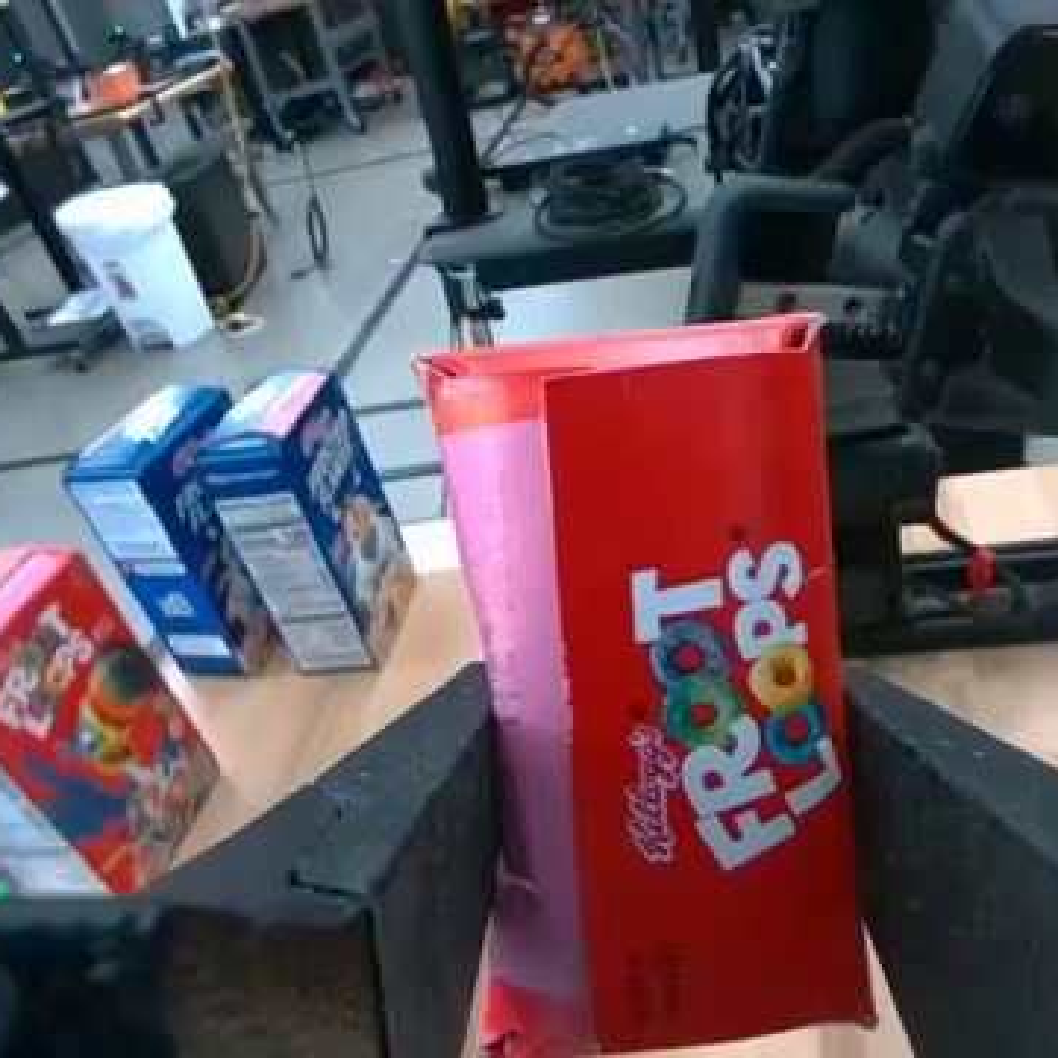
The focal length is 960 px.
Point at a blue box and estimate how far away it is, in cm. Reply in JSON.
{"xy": [133, 483], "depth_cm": 38.9}
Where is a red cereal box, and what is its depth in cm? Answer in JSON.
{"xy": [22, 703], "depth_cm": 31.2}
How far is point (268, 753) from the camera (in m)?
0.409
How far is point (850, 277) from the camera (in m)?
0.296
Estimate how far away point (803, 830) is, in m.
0.094
